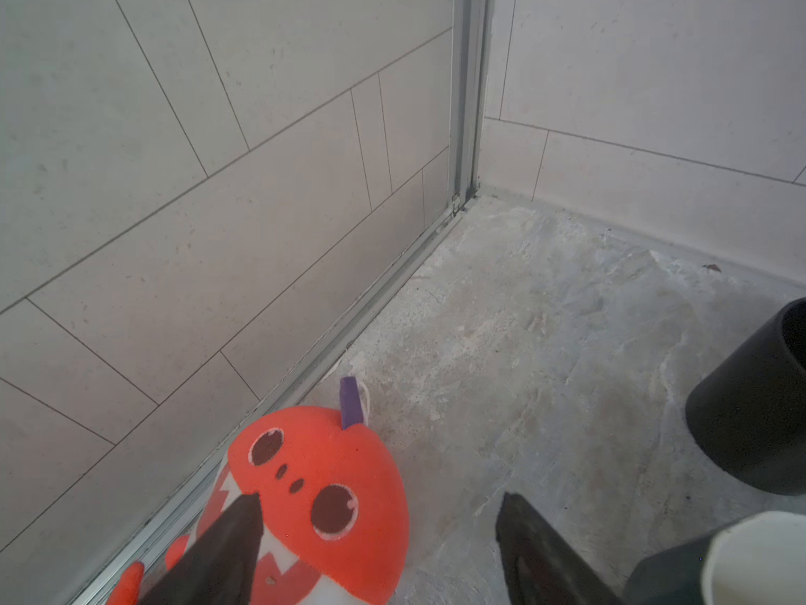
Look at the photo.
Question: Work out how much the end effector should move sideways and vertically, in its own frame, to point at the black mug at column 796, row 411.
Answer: Go 22.8 cm right and 4.9 cm down.

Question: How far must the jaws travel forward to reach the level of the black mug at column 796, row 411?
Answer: Close to 8.6 cm.

